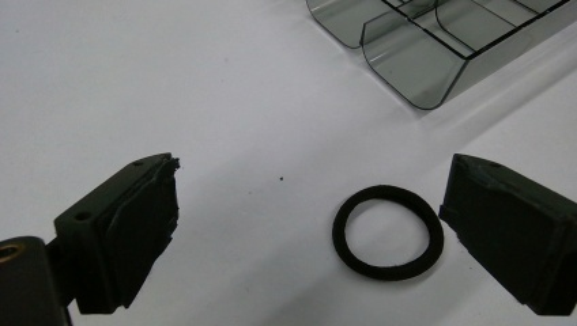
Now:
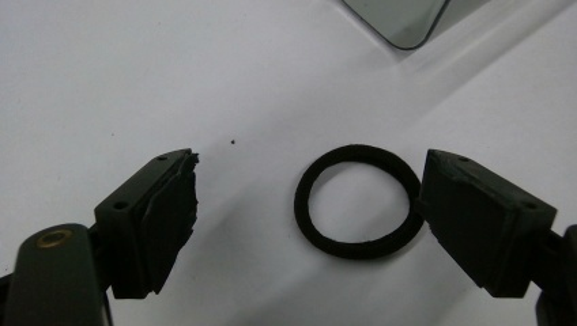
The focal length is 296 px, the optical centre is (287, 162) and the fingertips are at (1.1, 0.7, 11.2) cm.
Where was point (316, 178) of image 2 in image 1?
[351, 211]
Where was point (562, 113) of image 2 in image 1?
[561, 166]
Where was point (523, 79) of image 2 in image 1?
[525, 137]
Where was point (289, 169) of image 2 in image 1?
[328, 202]
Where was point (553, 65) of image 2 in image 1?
[551, 126]
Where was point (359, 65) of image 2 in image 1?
[385, 121]
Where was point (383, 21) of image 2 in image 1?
[405, 85]
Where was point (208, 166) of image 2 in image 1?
[259, 197]
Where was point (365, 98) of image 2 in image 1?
[391, 147]
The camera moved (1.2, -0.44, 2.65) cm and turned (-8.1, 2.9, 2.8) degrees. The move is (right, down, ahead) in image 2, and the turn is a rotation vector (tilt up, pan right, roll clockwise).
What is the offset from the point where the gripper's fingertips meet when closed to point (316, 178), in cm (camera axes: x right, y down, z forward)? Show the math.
Match in image 1: (351, 211)
Lens distortion: small
With the camera's turn undone = (351, 211) rotated by (8.1, -2.9, -2.8) degrees = (336, 166)
Disparity in x = 336 − 316 = 20 px
Pixels from centre = 336 − 287 = 49 px
Depth = (focal length × move right − pixels from centre × move ahead) / disparity = (296 × 1.2 − 49 × 2.65) / 20 = (355.2 − 129.85) / 20 = 225.35 / 20 = 11.3 cm
Right of the camera = (x − centre x) × depth / focal length = (316 − 287) × 11.3 / 296 = 1.1 cm
Down from the camera = (y − centre y) × depth / focal length = (178 − 162) × 11.3 / 296 = 0.6 cm
From the fingertips = (right, down, depth) − fingertips = (1.1, 0.6, 11.3) − (1.1, 0.7, 11.2) = (0.0, -0.1, 0.1) cm
If I closed now, would that point be between the fingertips? yes
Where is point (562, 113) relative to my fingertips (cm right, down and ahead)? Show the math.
Match in image 1: (561, 166)
Lens distortion: small
With the camera's turn undone = (561, 166) rotated by (8.1, -2.9, -2.8) degrees = (536, 112)
Disparity in x = 536 − 562 = -26 px
Pixels from centre = 536 − 287 = 249 px
Depth = (focal length × move right − pixels from centre × move ahead) / disparity = (296 × 1.2 − 249 × 2.65) / (-26) = (355.2 − 659.85) / (-26) = -304.65 / (-26) = 11.7 cm
Right of the camera = (x − centre x) × depth / focal length = (562 − 287) × 11.7 / 296 = 10.9 cm
Down from the camera = (y − centre y) × depth / focal length = (113 − 162) × 11.7 / 296 = -1.9 cm
From the fingertips = (right, down, depth) − fingertips = (10.9, -1.9, 11.7) − (1.1, 0.7, 11.2) = (9.8, -2.6, 0.5) cm
If I closed now, would that point be between the fingertips? no
